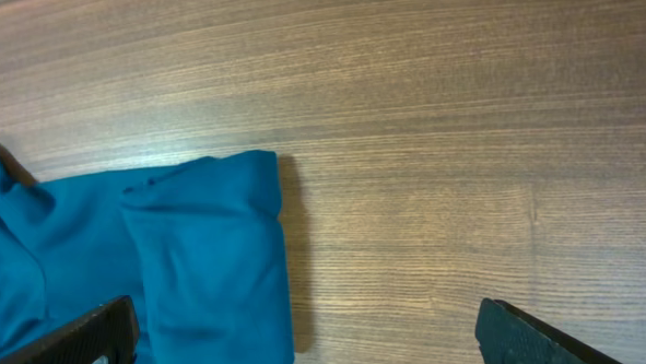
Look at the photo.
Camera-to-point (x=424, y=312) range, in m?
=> 0.280 metres
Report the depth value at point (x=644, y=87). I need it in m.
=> 0.271 metres
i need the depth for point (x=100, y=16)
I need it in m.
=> 0.413 metres
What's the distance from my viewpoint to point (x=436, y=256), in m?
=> 0.285 metres
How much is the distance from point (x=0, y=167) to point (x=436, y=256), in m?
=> 0.477 metres
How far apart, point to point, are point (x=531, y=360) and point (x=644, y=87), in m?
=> 0.299 metres
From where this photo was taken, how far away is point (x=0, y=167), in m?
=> 0.391 metres
